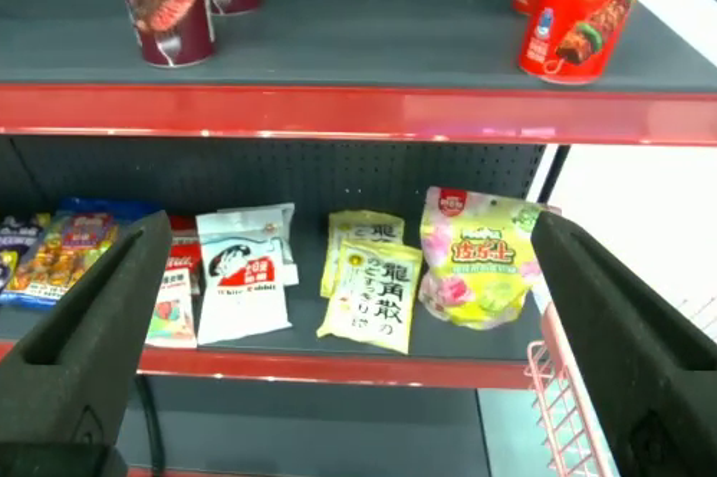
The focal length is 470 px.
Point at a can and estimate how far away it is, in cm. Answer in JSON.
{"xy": [578, 19], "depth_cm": 33.0}
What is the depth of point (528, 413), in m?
1.02
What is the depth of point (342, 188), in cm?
82.9
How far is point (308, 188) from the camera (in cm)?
83.3
